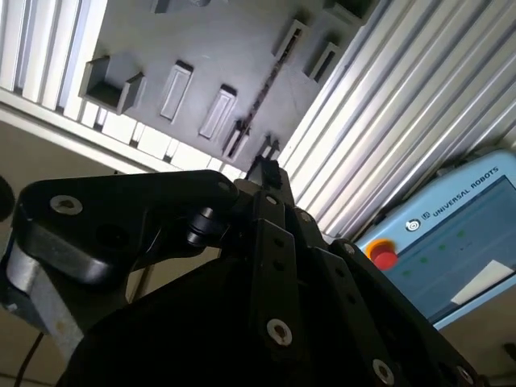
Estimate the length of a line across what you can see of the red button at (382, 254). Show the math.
True size ≈ 3.0 cm
Edge pixels: (377, 245), (390, 268)
Size in pixels = √((390 − 377)² + (268 − 245)²) = 26 px
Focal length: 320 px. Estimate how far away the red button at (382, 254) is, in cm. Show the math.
Distance from the camera = focal length × true size ÷ size in pixels = 320 × 3.0 ÷ 26 = 36.9 cm
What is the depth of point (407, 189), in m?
0.388
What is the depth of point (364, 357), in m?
0.064
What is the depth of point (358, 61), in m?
0.312
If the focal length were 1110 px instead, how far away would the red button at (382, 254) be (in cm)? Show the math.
Distance from the camera = focal length × true size ÷ size in pixels = 1110 × 3.0 ÷ 26 = 128.1 cm
